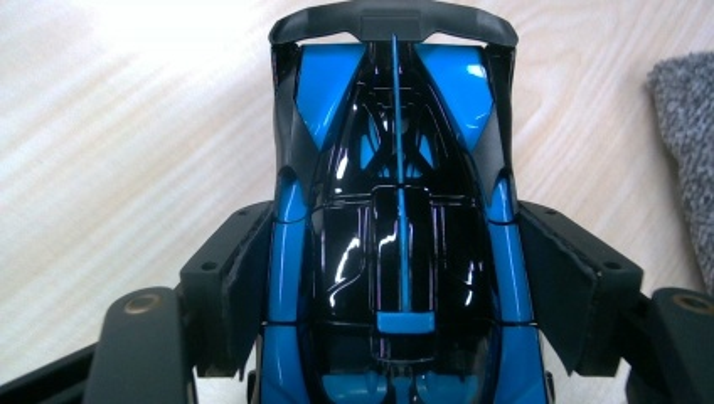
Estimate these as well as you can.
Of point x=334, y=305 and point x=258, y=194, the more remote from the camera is point x=258, y=194.
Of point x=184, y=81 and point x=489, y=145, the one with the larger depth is point x=184, y=81.
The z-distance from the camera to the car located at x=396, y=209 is 3.2 inches.
